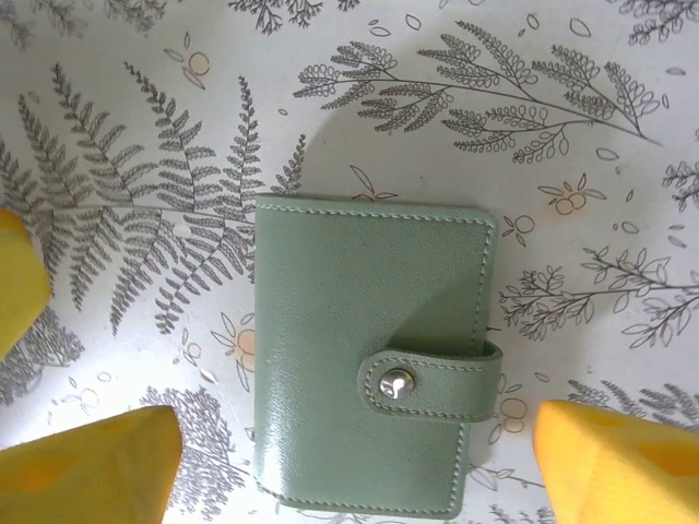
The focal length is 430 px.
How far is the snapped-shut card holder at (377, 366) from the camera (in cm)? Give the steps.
Real span ≈ 7.7 cm
Edges: (257, 356), (500, 358)
Span in the image = √((500 - 257)² + (358 - 356)²) = 243 px
Depth = focal length × real span / span in the image = 430 × 7.7 / 243 = 13.6 cm
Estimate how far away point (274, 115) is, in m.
0.142
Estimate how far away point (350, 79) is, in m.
0.135
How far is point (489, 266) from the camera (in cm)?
12.7
